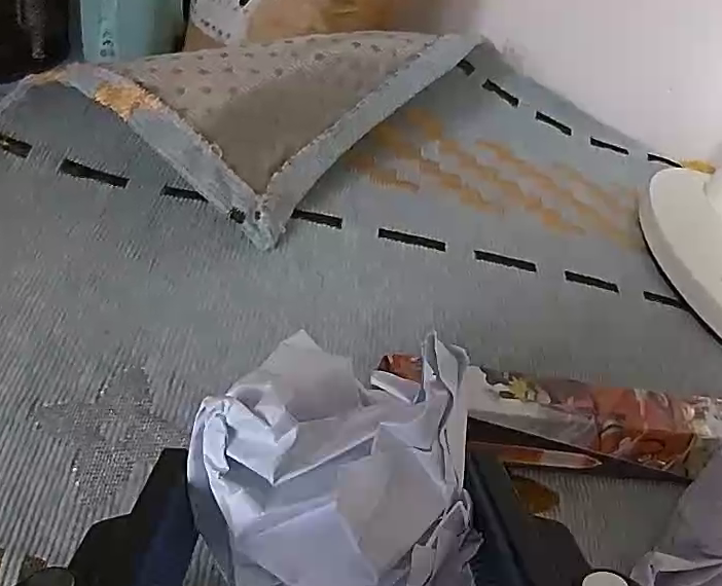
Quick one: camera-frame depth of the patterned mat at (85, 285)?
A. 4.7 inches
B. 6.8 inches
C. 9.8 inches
B.
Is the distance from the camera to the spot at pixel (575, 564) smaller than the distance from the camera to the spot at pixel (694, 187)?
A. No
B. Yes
B.
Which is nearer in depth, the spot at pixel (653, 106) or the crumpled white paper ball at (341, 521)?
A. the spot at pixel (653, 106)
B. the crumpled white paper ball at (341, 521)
B.
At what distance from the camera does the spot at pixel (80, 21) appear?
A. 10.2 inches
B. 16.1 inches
A.
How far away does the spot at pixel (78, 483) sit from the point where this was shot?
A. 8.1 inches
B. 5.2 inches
B.
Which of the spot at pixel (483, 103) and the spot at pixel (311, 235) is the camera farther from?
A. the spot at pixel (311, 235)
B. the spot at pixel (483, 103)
B.
